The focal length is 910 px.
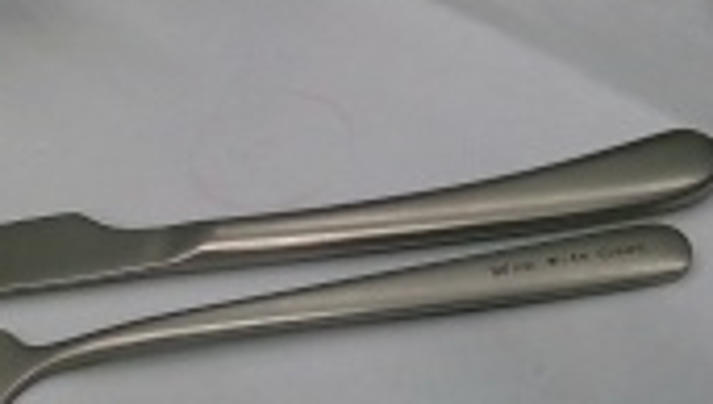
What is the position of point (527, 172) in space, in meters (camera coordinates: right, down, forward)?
(0.035, -0.006, 0.194)

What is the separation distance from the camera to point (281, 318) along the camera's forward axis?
17.7cm

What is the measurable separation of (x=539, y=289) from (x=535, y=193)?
2.3 centimetres

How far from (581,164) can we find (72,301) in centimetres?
11.0

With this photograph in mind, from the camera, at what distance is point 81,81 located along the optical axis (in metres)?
0.240

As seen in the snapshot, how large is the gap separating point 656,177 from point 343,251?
0.211 feet

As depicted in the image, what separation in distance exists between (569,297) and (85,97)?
0.440 feet

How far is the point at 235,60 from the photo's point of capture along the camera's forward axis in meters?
0.237

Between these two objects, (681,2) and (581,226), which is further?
(681,2)

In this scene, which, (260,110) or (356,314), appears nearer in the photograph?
(356,314)

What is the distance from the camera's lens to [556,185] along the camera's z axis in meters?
0.189

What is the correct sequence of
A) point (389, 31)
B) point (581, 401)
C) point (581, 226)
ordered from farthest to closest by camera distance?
point (389, 31), point (581, 226), point (581, 401)

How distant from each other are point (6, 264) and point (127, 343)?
0.038 m

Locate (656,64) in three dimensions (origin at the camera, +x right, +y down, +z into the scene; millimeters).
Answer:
(69, -32, 216)

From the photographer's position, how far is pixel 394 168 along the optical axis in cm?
20.4

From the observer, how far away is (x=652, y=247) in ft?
0.582

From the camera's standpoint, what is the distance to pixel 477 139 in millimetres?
206

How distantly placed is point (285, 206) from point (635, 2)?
10.5 centimetres

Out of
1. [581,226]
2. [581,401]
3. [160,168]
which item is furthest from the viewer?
[160,168]

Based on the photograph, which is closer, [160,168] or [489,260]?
[489,260]

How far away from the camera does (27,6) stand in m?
0.269

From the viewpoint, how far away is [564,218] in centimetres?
18.6

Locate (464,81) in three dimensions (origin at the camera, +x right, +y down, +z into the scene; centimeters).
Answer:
(2.6, -2.9, 22.1)
